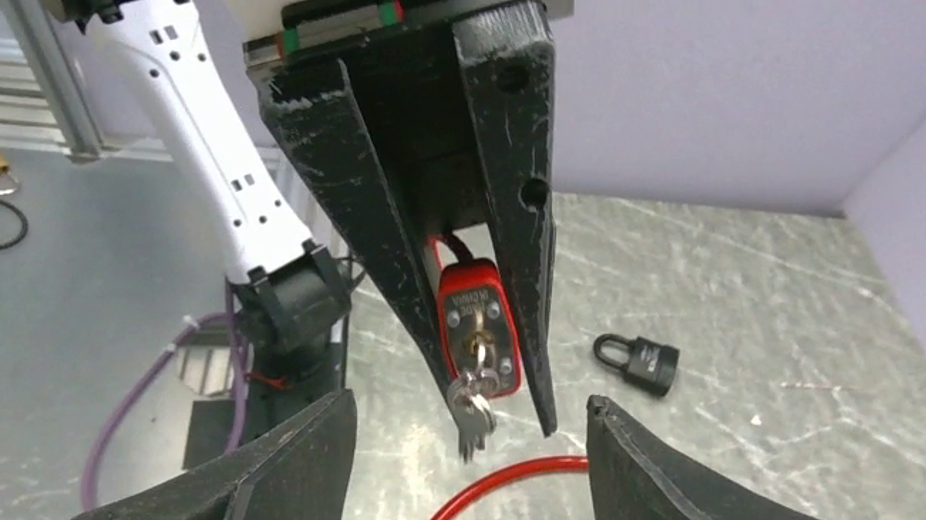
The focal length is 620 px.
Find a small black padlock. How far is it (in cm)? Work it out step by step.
Location: (649, 367)
Endpoints: (593, 349), (674, 374)
Size in pixels = √((674 - 593)² + (374 - 349)²) = 85 px
Real size ≈ 8.8 cm
Distance from the camera = focal length · real size / size in pixels = 620 · 8.8 / 85 = 64.2 cm
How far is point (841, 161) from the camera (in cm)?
84.0
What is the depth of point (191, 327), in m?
0.59
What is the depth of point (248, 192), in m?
0.45
